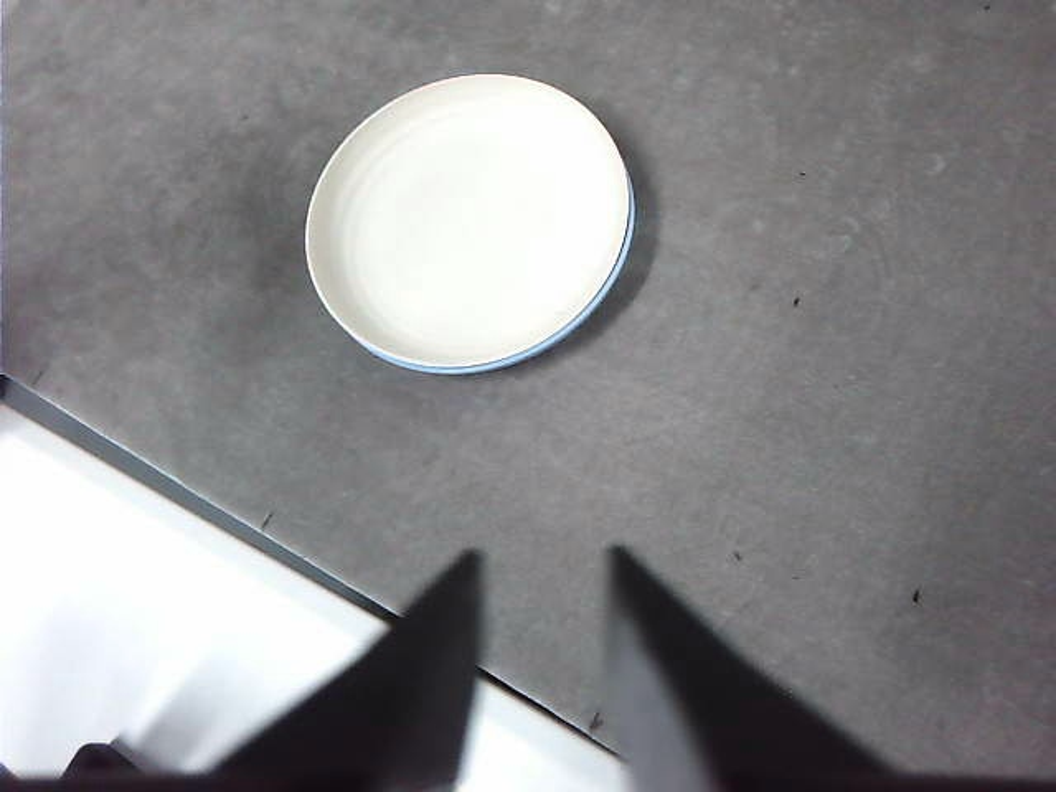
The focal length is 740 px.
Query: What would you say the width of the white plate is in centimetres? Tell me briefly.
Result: Maybe 20.1 centimetres.
